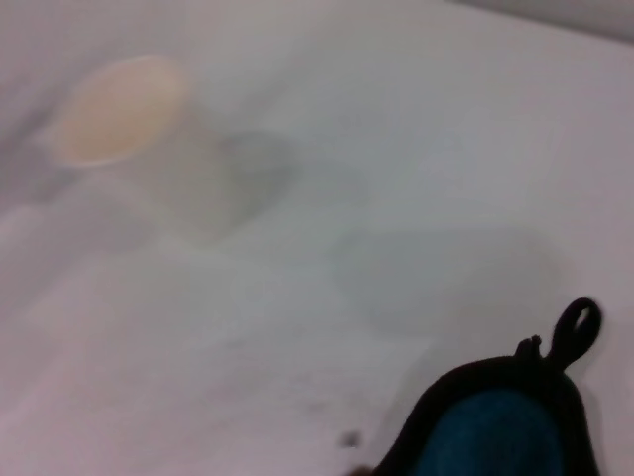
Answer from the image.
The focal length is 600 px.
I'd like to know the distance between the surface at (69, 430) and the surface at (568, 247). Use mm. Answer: 259 mm
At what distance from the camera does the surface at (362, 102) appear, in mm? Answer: 377 mm
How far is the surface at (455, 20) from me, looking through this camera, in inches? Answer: 16 in
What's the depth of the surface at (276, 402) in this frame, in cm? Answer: 28 cm
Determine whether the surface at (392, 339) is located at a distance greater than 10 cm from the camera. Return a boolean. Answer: true
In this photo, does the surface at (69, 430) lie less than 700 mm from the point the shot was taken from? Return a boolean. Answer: true
